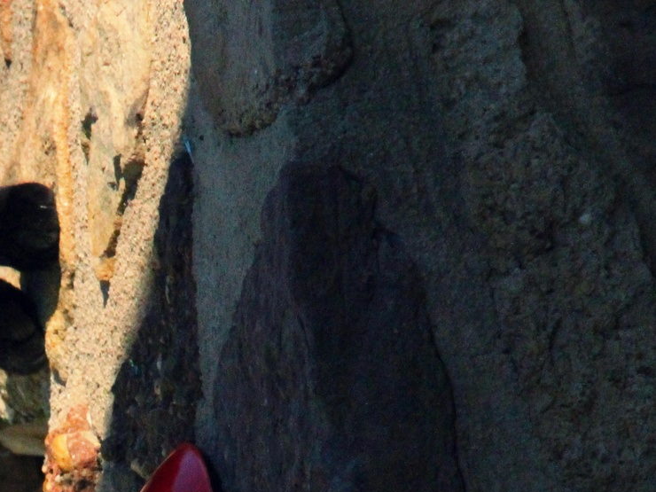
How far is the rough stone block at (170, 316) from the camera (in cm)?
299.2
